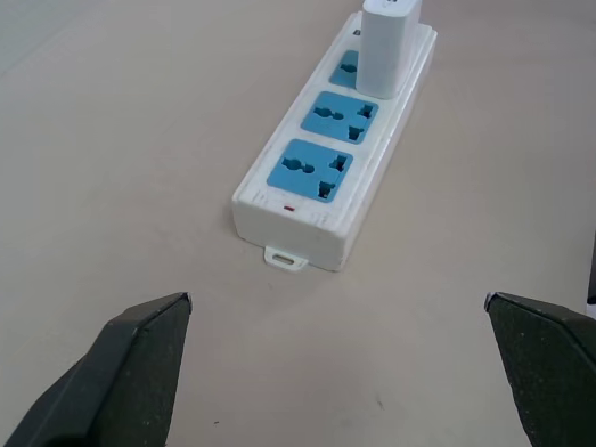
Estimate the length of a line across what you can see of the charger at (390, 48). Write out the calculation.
Real size: about 2.3 cm
Edge pixels: (360, 45), (408, 50)
Size in the image = sqrt((408 - 360)^2 + (50 - 45)^2) = 48 px
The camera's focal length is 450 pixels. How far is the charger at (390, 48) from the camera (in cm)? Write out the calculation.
Depth = focal length * real size / size in the image = 450 * 2.3 / 48 = 21.6 cm
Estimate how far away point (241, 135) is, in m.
0.27
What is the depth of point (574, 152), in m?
0.26
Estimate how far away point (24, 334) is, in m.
0.21
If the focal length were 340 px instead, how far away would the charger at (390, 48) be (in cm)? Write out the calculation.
Depth = focal length * real size / size in the image = 340 * 2.3 / 48 = 16.3 cm
